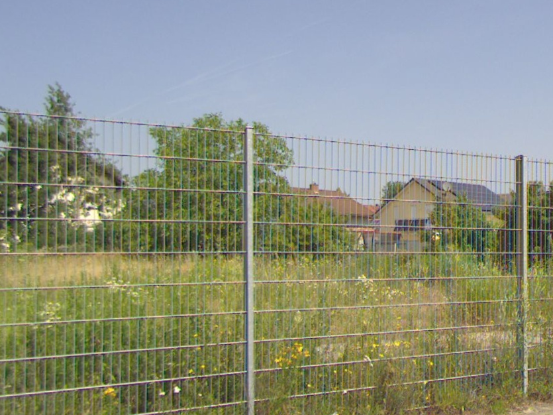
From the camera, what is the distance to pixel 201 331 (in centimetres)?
514

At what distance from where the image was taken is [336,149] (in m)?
4.90

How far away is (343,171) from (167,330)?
1.66 m

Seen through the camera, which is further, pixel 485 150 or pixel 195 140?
pixel 195 140

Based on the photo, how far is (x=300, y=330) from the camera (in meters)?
5.35

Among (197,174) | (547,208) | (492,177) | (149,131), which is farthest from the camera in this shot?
(149,131)

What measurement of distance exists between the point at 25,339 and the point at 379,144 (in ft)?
10.0

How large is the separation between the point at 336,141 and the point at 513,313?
2058 millimetres

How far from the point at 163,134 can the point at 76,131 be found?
16.7 meters

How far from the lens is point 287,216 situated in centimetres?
2601

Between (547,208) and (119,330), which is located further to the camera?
(547,208)

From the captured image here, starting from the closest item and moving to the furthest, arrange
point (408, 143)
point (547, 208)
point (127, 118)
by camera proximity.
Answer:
point (127, 118) < point (408, 143) < point (547, 208)

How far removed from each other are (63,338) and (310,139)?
8.11ft

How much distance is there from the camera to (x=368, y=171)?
5.03m

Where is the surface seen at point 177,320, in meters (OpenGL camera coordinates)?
(-0.70, -0.80, -5.02)

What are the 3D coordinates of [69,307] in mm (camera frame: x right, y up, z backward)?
(-1589, -765, -5590)

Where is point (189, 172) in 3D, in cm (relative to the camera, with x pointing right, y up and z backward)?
(-362, 148, -3005)

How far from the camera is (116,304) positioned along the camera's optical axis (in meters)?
5.74

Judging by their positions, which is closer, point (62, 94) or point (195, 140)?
point (195, 140)

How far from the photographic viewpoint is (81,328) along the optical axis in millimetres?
4864

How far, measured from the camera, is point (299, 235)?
82.5 feet

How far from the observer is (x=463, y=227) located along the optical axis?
18970mm

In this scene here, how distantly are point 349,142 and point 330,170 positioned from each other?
0.95 feet
